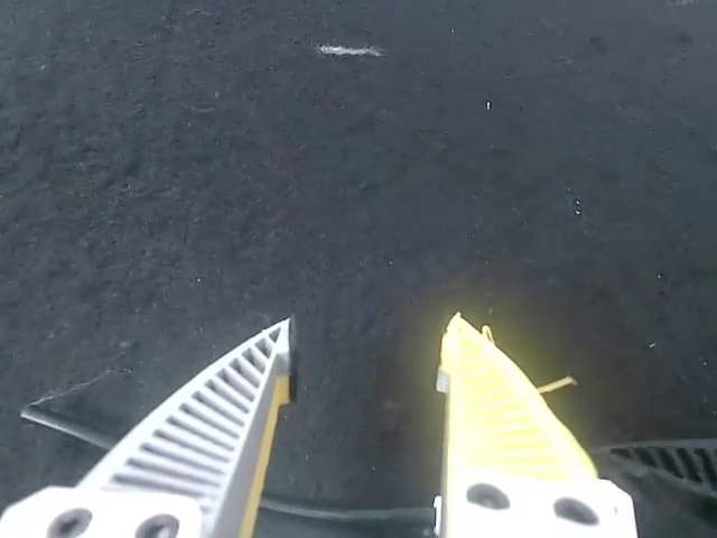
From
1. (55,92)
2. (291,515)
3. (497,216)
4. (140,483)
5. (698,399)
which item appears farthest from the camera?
(55,92)

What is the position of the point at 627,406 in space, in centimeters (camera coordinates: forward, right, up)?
(18.5, 10.2, -5.3)

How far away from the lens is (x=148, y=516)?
69mm

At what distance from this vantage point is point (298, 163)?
239mm

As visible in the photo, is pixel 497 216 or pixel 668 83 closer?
pixel 497 216

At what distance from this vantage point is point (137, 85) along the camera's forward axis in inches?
10.29

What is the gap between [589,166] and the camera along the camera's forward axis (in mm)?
245

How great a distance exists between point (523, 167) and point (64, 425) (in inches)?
8.55

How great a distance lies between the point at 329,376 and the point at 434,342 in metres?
0.042

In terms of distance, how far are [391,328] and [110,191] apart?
0.137 metres

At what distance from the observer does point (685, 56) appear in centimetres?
29.2

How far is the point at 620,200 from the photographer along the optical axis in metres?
0.235

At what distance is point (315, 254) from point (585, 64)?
0.194m

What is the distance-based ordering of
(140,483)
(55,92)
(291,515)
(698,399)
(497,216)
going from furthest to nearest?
1. (55,92)
2. (497,216)
3. (698,399)
4. (291,515)
5. (140,483)

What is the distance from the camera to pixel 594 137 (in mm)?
255

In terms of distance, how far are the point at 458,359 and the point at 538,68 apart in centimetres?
23.0

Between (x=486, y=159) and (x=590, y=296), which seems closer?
(x=590, y=296)

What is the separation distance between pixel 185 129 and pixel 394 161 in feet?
0.335

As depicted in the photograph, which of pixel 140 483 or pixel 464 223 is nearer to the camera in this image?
pixel 140 483

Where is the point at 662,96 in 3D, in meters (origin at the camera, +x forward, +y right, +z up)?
(0.273, 0.169, 0.087)

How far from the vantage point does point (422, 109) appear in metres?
0.260

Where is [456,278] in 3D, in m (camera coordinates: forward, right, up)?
(0.210, 0.045, -0.008)

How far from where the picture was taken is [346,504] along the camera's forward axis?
16.5 centimetres
